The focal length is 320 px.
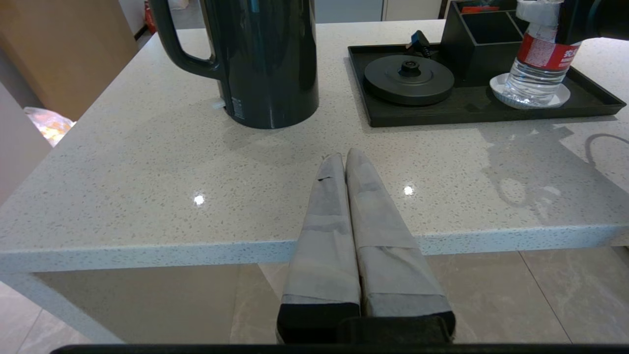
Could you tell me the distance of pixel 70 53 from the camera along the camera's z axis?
200.3 centimetres

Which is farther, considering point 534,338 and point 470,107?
point 534,338

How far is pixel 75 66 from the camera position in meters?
2.036

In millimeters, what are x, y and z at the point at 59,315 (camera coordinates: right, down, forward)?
(-338, 179, 416)

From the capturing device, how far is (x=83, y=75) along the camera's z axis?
2105mm

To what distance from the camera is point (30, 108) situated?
5.596 ft

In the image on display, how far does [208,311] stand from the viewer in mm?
868

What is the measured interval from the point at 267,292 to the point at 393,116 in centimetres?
97.0

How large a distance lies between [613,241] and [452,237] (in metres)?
0.178

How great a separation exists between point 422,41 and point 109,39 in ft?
8.939

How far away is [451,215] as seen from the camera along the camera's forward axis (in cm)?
33.1

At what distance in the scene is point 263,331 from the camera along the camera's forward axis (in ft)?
3.646

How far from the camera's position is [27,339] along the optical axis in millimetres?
1100

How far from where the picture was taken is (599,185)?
0.356 metres

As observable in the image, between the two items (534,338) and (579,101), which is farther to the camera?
(534,338)

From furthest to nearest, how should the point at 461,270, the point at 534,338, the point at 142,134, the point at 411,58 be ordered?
the point at 461,270, the point at 534,338, the point at 411,58, the point at 142,134

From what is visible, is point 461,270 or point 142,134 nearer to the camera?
point 142,134

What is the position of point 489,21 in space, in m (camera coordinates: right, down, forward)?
(0.290, -0.264, 0.526)

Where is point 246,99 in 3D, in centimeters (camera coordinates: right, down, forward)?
(-9.1, -10.7, 42.3)

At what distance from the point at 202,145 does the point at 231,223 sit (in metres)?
0.146

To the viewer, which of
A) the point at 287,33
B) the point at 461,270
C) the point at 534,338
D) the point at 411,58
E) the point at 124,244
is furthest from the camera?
the point at 461,270

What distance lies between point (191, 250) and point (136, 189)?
4.62 inches

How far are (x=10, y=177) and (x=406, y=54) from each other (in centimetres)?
173.3
